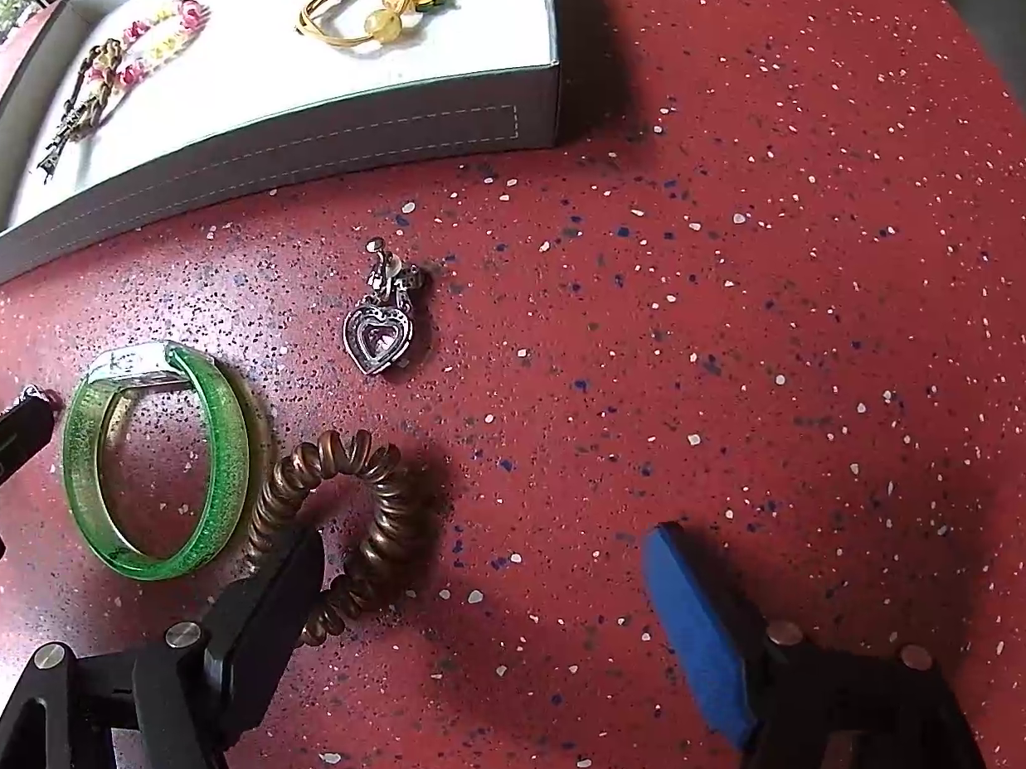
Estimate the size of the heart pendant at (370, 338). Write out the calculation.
Real size ≈ 1.8 cm
Opposite edges: (349, 354), (404, 314)
Apparent size = sqrt((404 - 349)^2 + (354 - 314)^2) = 68 px
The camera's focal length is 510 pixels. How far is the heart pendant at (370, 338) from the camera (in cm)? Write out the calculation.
Distance = focal length * real size / apparent size = 510 * 1.8 / 68 = 13.5 cm
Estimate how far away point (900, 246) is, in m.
0.124
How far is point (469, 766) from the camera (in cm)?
11.6
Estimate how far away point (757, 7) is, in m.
0.145
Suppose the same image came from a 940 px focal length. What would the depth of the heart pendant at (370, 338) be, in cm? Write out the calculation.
Distance = focal length * real size / apparent size = 940 * 1.8 / 68 = 24.9 cm
